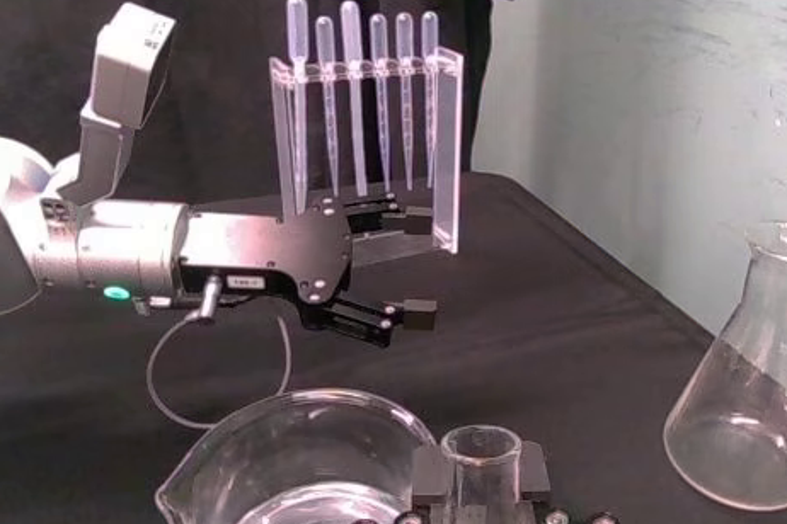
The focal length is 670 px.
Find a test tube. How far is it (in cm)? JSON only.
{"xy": [482, 494], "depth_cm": 15.0}
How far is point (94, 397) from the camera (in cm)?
46.1
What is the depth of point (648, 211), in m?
1.033
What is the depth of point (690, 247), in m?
0.949
